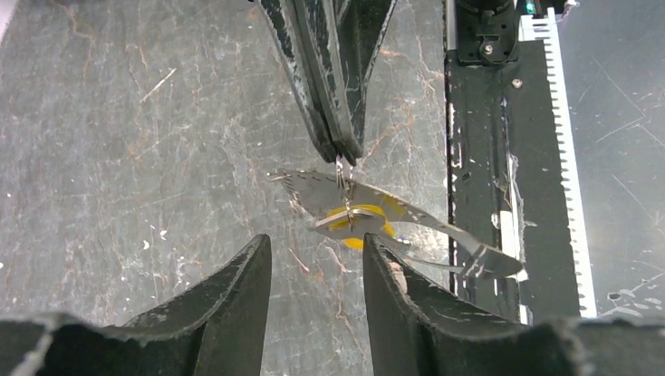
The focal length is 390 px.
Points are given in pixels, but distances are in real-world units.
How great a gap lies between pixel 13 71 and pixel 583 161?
80.7 cm

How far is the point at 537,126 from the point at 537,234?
12.4cm

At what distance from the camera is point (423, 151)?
0.452 m

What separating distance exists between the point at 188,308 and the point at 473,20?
515 mm

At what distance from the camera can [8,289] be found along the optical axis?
467mm

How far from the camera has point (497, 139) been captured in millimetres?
444

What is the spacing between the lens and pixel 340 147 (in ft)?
0.372

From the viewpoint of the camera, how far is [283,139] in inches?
19.08

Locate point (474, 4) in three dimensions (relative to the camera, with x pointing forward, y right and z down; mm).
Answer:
(486, 173, -226)

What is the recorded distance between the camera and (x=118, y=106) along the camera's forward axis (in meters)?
0.543

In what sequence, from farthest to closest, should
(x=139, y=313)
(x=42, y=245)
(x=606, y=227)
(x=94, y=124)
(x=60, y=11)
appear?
(x=60, y=11) → (x=94, y=124) → (x=42, y=245) → (x=139, y=313) → (x=606, y=227)

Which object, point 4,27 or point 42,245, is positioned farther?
point 4,27

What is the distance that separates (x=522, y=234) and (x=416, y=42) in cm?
27.1

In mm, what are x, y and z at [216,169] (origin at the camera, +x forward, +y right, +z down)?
(483, -145, -23)

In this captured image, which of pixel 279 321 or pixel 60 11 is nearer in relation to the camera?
pixel 279 321

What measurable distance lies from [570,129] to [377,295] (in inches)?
16.44

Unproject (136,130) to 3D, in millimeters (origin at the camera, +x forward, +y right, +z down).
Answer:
(523, -267, -78)

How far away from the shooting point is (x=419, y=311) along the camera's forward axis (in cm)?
8.0

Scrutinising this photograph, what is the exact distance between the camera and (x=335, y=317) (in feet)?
1.320

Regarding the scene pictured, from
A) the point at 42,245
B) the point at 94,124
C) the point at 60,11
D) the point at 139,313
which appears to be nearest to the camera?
the point at 139,313

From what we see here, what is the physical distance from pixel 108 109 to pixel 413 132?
0.423 metres

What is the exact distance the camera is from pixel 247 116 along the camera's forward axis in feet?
1.654

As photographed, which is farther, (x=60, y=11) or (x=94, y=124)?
(x=60, y=11)
